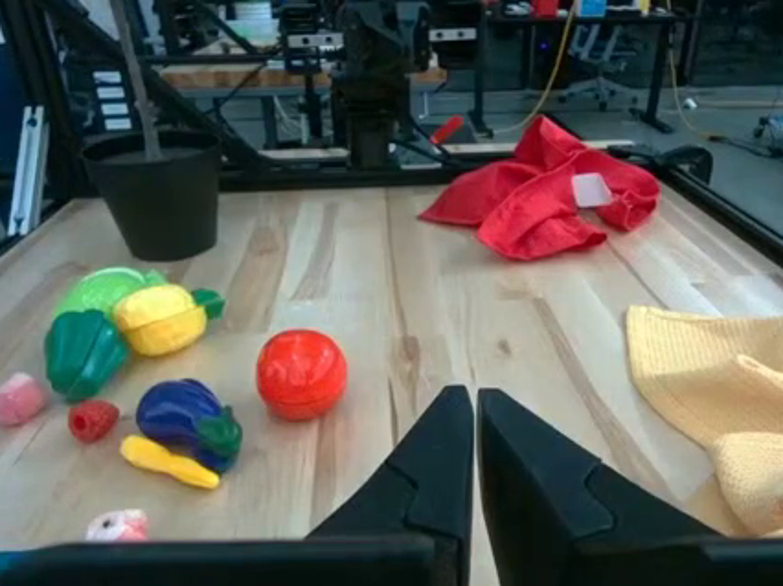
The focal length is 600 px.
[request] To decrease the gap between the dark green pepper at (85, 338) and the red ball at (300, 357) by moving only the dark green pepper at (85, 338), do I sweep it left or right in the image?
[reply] right
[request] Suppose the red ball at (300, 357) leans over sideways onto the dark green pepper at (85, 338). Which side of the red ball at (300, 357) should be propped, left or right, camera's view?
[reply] left
